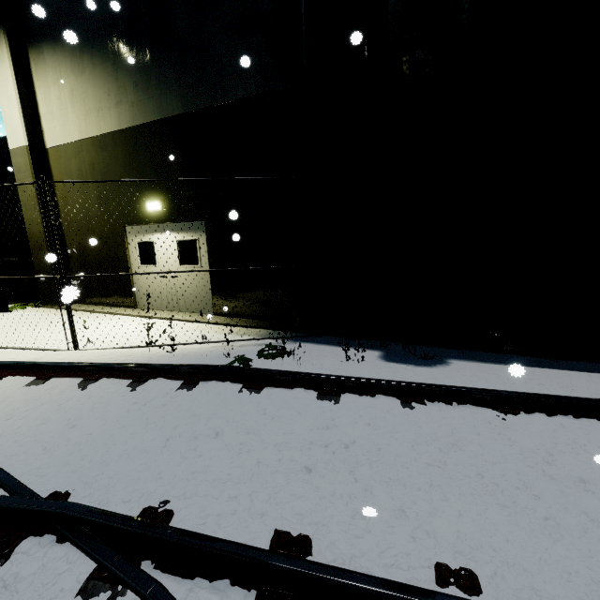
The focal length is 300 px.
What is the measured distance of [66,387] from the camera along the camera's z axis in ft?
12.6

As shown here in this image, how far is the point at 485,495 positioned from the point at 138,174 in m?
9.56

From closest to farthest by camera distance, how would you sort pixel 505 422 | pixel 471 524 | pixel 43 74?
pixel 471 524
pixel 505 422
pixel 43 74

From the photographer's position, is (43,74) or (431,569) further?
(43,74)

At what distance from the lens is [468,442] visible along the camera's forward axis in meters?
2.59

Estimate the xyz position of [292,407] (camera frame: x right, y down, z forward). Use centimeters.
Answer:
(-8, 115, 321)

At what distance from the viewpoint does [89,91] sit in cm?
825

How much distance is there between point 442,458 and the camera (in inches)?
94.9

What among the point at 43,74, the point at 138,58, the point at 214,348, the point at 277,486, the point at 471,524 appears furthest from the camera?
the point at 43,74

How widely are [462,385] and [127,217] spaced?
30.2 ft

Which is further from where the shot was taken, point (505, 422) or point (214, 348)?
point (214, 348)

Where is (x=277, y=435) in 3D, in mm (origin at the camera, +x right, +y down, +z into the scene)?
(-201, 1236, 2736)

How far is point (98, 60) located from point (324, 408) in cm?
1044

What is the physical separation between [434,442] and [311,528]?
1353 mm

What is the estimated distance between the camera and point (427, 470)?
230cm

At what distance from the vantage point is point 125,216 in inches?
340

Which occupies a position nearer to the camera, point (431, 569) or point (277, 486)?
point (431, 569)

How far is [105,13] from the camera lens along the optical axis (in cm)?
753

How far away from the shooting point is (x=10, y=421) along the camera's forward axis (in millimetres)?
3166

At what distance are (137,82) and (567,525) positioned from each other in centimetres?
1061

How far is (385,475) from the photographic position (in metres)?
2.27

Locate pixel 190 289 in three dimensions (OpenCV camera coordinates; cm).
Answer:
(-303, -30, 831)

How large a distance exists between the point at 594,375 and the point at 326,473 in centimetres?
410
